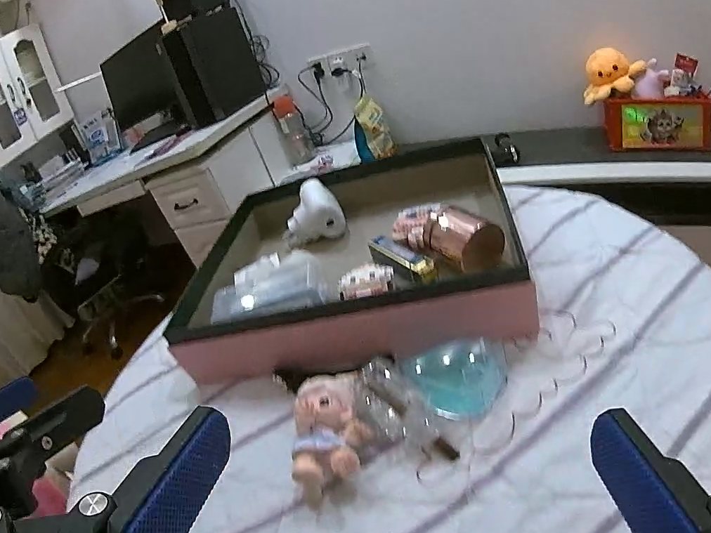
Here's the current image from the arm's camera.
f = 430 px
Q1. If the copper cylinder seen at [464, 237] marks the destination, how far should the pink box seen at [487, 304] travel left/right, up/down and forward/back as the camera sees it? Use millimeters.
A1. 8 mm to the left, 48 mm up, 47 mm forward

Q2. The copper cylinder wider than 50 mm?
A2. No

